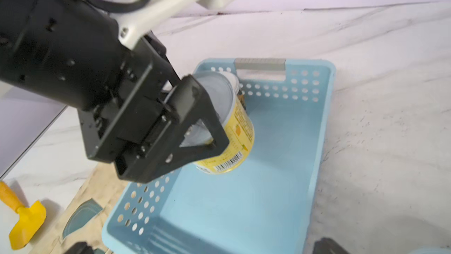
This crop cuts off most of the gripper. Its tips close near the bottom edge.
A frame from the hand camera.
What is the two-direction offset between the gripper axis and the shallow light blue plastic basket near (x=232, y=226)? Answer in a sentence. The alignment correction needed for the shallow light blue plastic basket near (x=232, y=226) in the gripper's own frame is 40mm right and 169mm down.
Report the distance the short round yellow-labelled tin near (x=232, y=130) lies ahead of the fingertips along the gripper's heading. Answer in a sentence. The fingertips would draw level with the short round yellow-labelled tin near (x=232, y=130) after a forward move of 112mm.
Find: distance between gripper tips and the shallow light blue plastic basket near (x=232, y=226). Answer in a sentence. The shallow light blue plastic basket near (x=232, y=226) lies roughly 233mm from the fingertips.
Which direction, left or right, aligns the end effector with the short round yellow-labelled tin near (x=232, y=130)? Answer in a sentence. Compared with the jaws, the short round yellow-labelled tin near (x=232, y=130) is off to the right.
